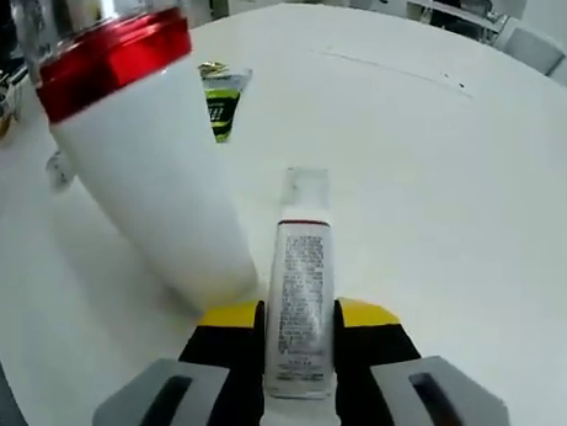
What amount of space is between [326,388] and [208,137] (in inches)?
3.65

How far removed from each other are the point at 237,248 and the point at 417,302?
0.10 meters

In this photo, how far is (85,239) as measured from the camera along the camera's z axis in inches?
6.46

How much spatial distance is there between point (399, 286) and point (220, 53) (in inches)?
17.71

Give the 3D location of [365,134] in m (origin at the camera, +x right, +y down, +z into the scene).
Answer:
(0.073, -0.069, 0.215)

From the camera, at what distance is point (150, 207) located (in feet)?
0.21

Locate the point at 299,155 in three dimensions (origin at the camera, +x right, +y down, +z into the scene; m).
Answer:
(0.012, -0.045, 0.202)

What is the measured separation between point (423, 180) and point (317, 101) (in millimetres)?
140

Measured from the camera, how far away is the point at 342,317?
0.290 ft

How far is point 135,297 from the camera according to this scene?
136 mm

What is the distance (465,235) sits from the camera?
0.474ft

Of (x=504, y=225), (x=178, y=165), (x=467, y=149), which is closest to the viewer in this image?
(x=178, y=165)

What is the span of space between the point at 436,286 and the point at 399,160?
107mm

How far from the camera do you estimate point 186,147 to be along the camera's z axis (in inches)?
2.46

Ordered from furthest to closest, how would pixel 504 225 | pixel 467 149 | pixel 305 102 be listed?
pixel 305 102
pixel 467 149
pixel 504 225

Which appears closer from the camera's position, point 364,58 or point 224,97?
point 224,97

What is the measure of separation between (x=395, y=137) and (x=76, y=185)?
318mm

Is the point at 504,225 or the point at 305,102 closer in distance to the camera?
the point at 504,225

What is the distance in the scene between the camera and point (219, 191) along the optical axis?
85mm

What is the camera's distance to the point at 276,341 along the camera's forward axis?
0.294 ft

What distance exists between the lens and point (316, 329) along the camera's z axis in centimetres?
9.2

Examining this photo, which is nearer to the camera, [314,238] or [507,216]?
[314,238]

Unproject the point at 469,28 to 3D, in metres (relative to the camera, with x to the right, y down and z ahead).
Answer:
(2.056, -2.003, 1.776)
